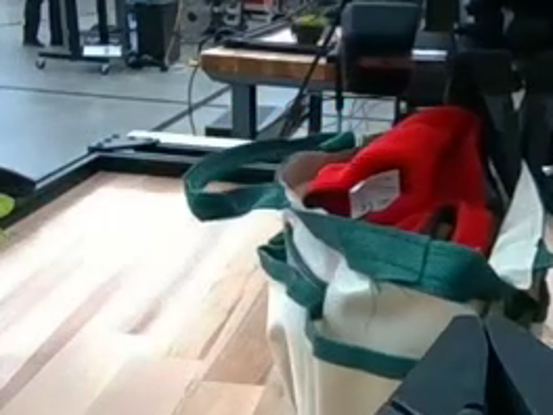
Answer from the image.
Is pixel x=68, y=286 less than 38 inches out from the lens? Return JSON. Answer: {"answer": true}
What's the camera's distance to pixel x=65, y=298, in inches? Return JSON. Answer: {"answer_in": 21.1}
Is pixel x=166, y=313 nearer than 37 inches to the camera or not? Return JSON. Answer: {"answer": true}
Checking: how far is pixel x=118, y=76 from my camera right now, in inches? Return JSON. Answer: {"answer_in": 174.4}
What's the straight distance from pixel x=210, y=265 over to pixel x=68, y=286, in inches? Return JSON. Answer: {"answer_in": 4.2}
